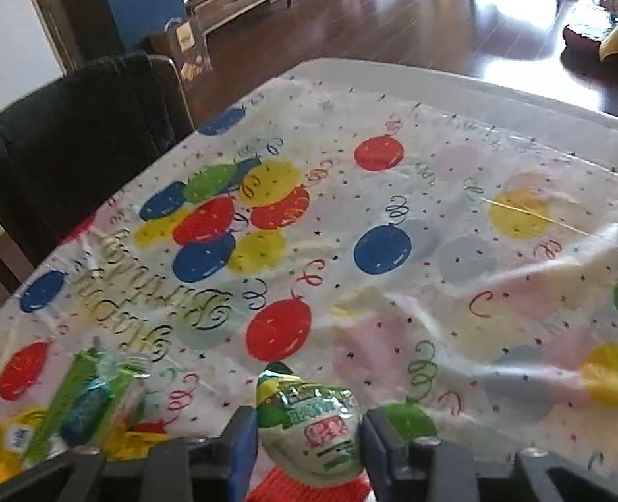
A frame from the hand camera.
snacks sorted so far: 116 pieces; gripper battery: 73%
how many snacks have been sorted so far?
116 pieces have been sorted so far.
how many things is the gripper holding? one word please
one
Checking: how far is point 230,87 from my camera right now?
228.9 cm.
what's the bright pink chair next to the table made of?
the chair is black, not pink
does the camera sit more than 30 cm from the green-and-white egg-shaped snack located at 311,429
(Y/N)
N.
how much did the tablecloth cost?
i can't tell the price of the tablecloth from a photo.
